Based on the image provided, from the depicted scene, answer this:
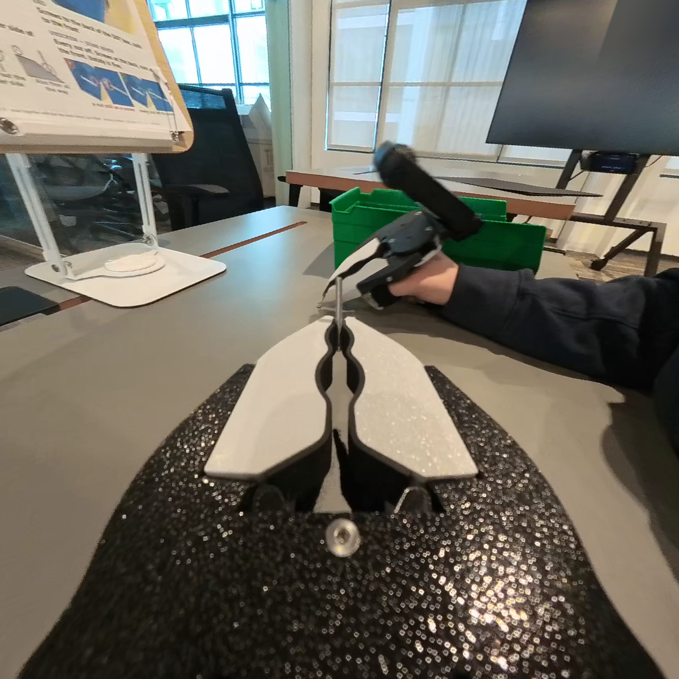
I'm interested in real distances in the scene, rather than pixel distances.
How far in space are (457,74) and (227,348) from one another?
4.238 metres

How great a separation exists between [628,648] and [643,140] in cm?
301.1

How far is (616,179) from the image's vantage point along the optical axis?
2.732 meters

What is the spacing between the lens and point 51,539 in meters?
0.142

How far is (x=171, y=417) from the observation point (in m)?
0.207

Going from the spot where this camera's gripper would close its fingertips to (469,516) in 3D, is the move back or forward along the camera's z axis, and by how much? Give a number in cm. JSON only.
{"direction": "back", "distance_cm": 8.7}

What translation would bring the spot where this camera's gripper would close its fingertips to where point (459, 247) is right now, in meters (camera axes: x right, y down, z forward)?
(0.164, -0.117, 0.245)

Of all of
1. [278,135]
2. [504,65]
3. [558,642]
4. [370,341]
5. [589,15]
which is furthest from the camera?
[278,135]

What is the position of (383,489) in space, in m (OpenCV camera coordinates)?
(0.011, 0.037, 0.071)

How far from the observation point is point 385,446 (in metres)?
0.070

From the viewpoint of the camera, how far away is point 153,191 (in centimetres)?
278.3

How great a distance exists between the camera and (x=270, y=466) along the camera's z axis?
6.5 cm

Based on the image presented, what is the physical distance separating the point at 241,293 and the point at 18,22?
1.016 feet

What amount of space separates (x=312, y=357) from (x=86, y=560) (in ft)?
0.502

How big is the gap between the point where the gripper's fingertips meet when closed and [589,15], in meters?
2.954

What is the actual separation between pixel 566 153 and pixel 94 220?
4666 mm

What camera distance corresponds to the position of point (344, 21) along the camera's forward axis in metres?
3.237

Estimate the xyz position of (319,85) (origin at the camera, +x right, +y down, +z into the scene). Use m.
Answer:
(-0.248, -3.205, 3.598)

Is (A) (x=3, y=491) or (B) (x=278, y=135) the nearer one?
(A) (x=3, y=491)

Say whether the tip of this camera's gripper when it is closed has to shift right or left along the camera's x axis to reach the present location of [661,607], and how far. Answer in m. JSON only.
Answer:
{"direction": "right", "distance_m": 0.152}

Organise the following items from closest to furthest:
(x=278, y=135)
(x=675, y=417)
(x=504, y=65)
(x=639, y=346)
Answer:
(x=675, y=417), (x=639, y=346), (x=504, y=65), (x=278, y=135)

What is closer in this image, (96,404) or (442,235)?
(96,404)

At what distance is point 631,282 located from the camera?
0.268m

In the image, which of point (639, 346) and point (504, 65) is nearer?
point (639, 346)

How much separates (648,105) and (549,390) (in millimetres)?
2810

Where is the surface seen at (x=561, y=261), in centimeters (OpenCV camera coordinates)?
(45.6, -16.1, 58.7)

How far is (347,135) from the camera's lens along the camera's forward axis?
149.23 inches
